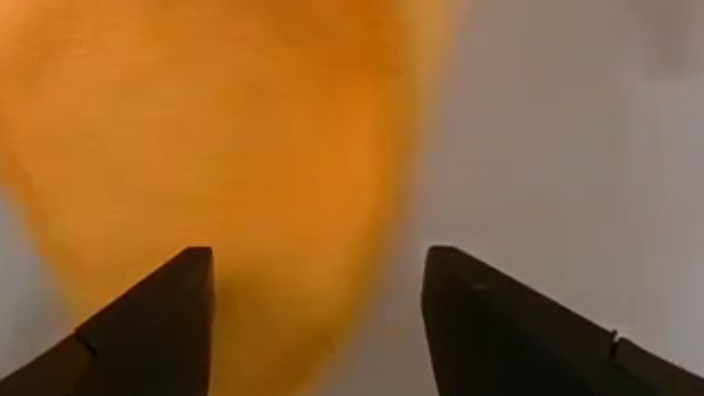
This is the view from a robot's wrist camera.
How far does the spot at pixel (321, 252) lie from the point of view of this shot? about 120 millimeters
How far is the spot at pixel (609, 239) away from the spot at pixel (139, 115)? about 85 millimeters
Distance, the spot at pixel (425, 89) to the spot at pixel (59, 323)? about 75 millimeters
What distance is the spot at pixel (139, 115) from the camera at? about 115 millimeters
